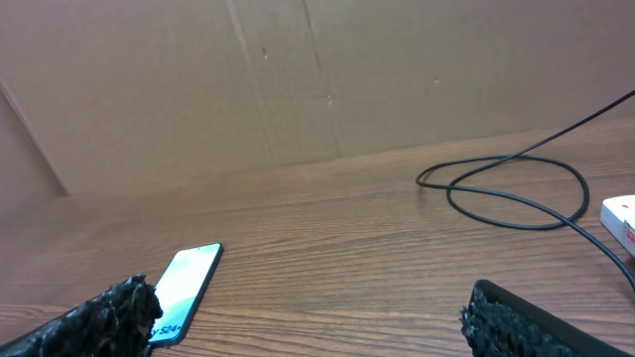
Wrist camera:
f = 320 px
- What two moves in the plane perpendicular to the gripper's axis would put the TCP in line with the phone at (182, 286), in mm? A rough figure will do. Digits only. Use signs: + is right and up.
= [-167, -219]
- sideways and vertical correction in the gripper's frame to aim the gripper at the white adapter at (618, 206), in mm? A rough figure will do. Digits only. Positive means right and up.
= [290, -81]
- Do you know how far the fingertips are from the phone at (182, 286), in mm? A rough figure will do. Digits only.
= 363
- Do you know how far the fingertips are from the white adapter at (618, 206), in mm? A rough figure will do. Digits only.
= 360
